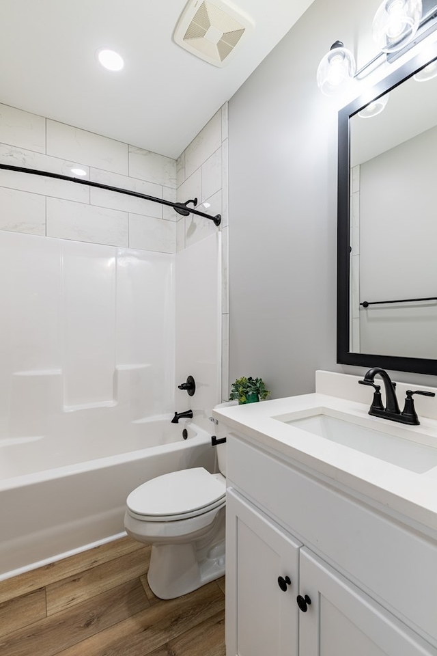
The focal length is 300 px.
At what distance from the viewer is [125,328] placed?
2350mm

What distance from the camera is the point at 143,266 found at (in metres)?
2.43

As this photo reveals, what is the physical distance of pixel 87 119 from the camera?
2078mm

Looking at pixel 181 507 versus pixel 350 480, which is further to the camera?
pixel 181 507

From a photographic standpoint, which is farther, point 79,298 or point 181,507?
point 79,298

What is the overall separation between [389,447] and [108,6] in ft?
6.77

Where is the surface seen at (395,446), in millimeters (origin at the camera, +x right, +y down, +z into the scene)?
(486, 326, 830)

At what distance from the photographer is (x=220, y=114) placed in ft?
6.49

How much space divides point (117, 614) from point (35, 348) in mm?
1553

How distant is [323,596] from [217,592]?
94cm

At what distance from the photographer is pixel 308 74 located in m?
1.35

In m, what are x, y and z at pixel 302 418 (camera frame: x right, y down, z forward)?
(0.28, 0.30, 1.00)

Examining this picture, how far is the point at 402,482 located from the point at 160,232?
2.41 meters

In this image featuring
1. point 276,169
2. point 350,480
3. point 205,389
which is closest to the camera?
point 350,480

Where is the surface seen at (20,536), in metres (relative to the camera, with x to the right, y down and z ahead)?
(-0.94, 0.99, 1.44)

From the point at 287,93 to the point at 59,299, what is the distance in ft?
6.06

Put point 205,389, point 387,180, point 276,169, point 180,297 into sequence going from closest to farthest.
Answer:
point 387,180 → point 276,169 → point 205,389 → point 180,297

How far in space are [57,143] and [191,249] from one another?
117 centimetres

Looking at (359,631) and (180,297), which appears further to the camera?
(180,297)

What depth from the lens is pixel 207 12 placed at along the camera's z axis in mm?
1339

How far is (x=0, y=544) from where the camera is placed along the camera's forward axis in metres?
1.40

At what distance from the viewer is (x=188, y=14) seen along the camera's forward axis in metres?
1.35

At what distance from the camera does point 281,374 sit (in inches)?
58.6
